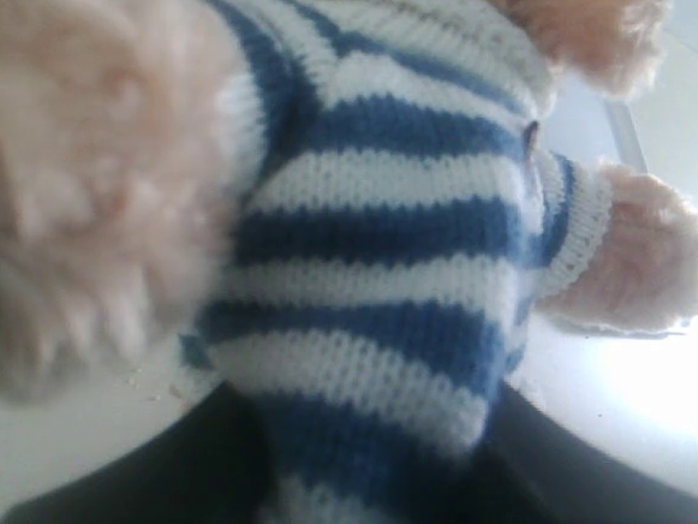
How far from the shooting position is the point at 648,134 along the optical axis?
0.63 metres

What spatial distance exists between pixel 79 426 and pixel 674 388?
442 mm

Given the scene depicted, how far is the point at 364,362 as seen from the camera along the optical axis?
0.07 meters

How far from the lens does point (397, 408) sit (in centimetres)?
7.3

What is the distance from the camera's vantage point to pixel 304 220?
74mm

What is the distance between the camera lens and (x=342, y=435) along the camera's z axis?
0.239ft

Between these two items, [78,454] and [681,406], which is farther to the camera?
[681,406]

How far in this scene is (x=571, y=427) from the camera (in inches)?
15.08

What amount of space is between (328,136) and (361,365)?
0.096 feet

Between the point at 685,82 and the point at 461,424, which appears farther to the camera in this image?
the point at 685,82

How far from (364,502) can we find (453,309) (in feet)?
0.08

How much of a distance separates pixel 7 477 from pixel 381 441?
0.586 ft

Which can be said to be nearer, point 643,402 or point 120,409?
point 120,409

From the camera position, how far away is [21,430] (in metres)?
0.21

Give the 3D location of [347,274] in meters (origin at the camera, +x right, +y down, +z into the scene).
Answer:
(0.000, 0.002, 0.076)

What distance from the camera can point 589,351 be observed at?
42.5 cm

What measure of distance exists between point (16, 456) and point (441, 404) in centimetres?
18.5

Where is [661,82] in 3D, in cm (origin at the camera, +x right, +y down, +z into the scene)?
(38.3, -22.0, 71.6)

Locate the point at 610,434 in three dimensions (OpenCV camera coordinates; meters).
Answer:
(0.177, 0.116, 0.405)

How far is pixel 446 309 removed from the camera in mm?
74

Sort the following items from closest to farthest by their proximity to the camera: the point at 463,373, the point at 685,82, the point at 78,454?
the point at 463,373 < the point at 78,454 < the point at 685,82

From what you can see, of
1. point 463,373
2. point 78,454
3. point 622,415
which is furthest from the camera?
point 622,415
